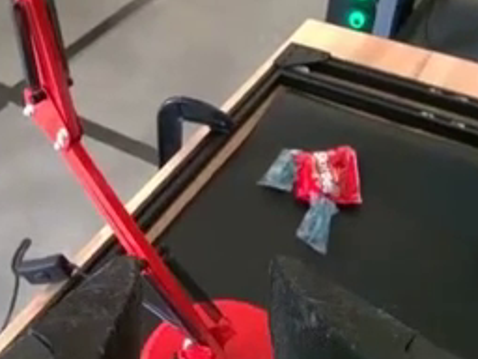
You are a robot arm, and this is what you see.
Operator: If the red sweet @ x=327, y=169 were knocked straight sideways toward the farther of the photo's left and right edges, which edge would it head for, left or right?
[1] left
[2] right
Robot: 1
Operator: Would pulling the red sweet to the left bring it closer to the centre of the photo?
[1] yes
[2] no
Robot: 1
